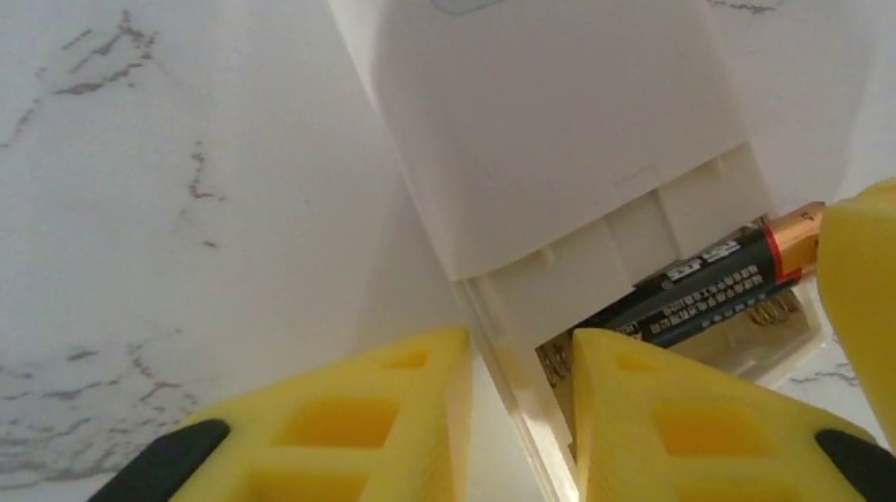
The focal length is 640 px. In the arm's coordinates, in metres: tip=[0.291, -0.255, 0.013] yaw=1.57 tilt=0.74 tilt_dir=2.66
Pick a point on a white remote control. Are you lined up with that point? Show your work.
White remote control: pixel (537, 69)
Going straight down, the gripper lands at: (524, 361)
Offset right in the image ≈ -0.004 m
Offset up in the image ≈ 0.041 m
Image right, in the arm's axes = (cos(yaw), sin(yaw)) = (cos(1.57), sin(1.57)) = (0.001, 1.000)
Image up, in the arm's axes = (-sin(yaw), cos(yaw)) = (-1.000, 0.001)
Move = offset right * image right + offset up * image up = -0.004 * (0.001, 1.000) + 0.041 * (-1.000, 0.001) = (-0.041, -0.004) m
Target = tip + move = (0.291, -0.255) + (-0.041, -0.004) = (0.250, -0.259) m
Distance to move = sqrt((-0.041)^2 + (-0.004)^2) = 0.041 m
Lined up (within 0.02 m)? 0.041 >= 0.02, so no
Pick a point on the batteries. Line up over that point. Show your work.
Batteries: pixel (724, 272)
Going straight down, the gripper lands at: (524, 361)
Offset right in the image ≈ 0.027 m
Offset up in the image ≈ 0.013 m
Image right, in the arm's axes = (cos(yaw), sin(yaw)) = (cos(1.57), sin(1.57)) = (0.001, 1.000)
Image up, in the arm's axes = (-sin(yaw), cos(yaw)) = (-1.000, 0.001)
Move = offset right * image right + offset up * image up = 0.027 * (0.001, 1.000) + 0.013 * (-1.000, 0.001) = (-0.013, 0.027) m
Target = tip + move = (0.291, -0.255) + (-0.013, 0.027) = (0.278, -0.228) m
Distance to move = sqrt((-0.013)^2 + 0.027^2) = 0.030 m
Lined up before the move (within 0.02 m)? 0.030 >= 0.02, so no
